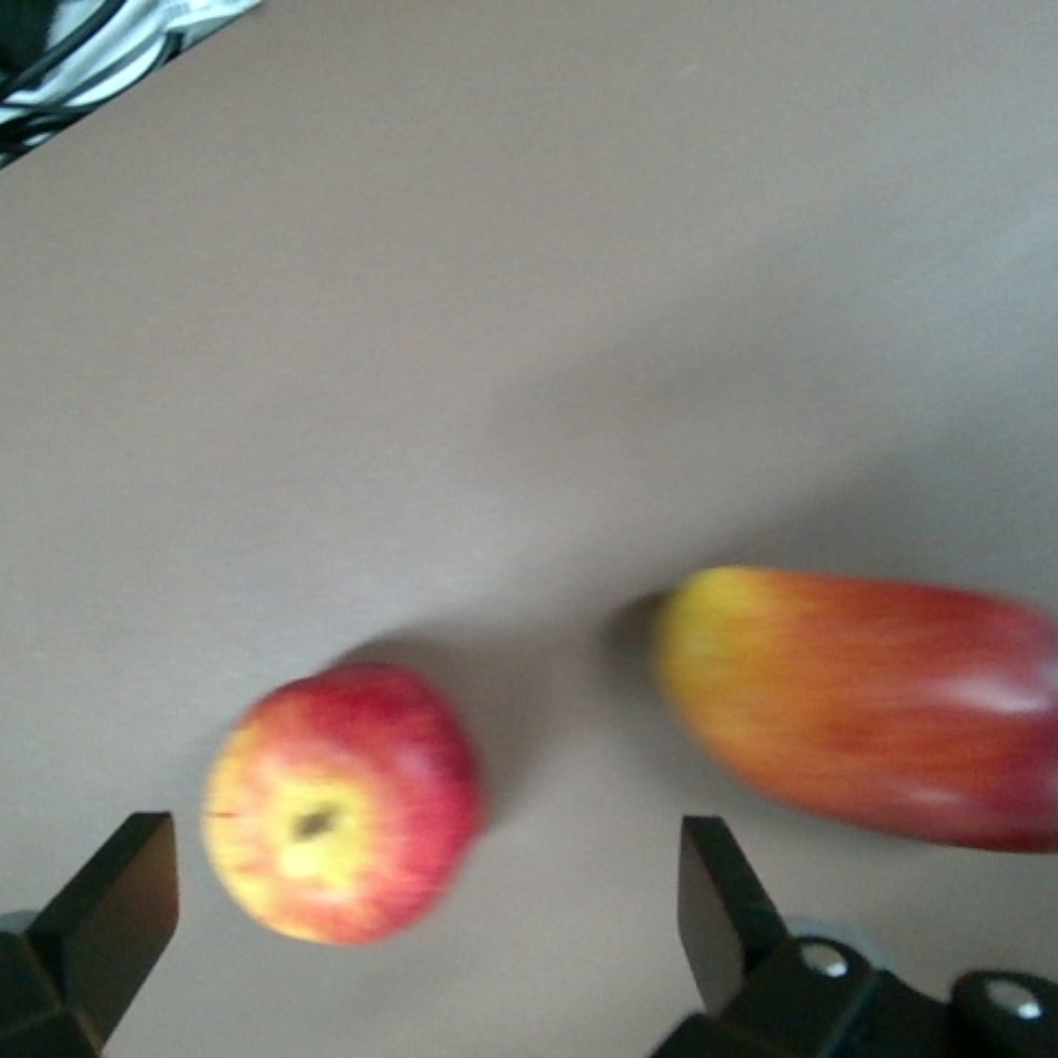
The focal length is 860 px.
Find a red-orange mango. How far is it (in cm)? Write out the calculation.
Position in the image: (902, 706)
Edges: (888, 833), (920, 584)
Apparent size = sqrt((920 - 888)**2 + (833 - 584)**2) = 251 px
Actual size ~ 6.2 cm
Distance from the camera = focal length * actual size / apparent size = 860 * 6.2 / 251 = 21.2 cm
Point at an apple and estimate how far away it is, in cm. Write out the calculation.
Position in the image: (349, 805)
Edges: (217, 870), (470, 744)
Apparent size = sqrt((470 - 217)**2 + (870 - 744)**2) = 283 px
Actual size ~ 7.0 cm
Distance from the camera = focal length * actual size / apparent size = 860 * 7.0 / 283 = 21.3 cm
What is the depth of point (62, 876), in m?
0.284
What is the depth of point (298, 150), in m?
0.270
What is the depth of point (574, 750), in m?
0.263
